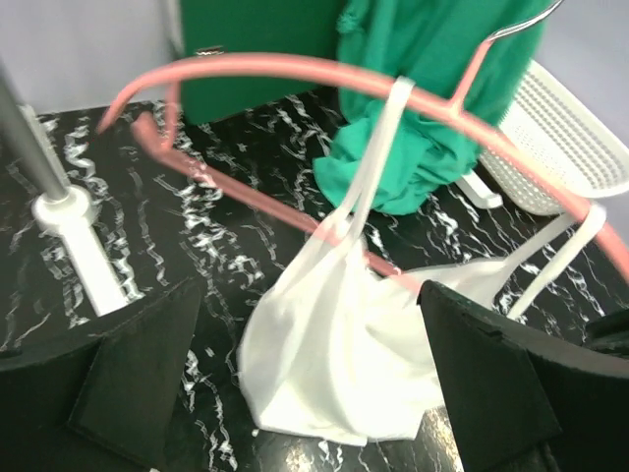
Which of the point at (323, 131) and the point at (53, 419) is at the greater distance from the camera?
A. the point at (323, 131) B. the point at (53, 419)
A. the point at (323, 131)
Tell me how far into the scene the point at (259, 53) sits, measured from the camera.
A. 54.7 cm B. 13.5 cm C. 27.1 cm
A. 54.7 cm
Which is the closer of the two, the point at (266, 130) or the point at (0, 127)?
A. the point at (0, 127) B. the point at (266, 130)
A. the point at (0, 127)
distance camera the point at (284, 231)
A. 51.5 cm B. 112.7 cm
A. 51.5 cm
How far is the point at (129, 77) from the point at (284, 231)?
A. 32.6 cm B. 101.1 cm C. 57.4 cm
A. 32.6 cm
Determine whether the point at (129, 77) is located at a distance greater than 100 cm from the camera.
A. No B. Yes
A. No
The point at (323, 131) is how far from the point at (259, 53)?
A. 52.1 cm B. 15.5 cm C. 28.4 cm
B. 15.5 cm
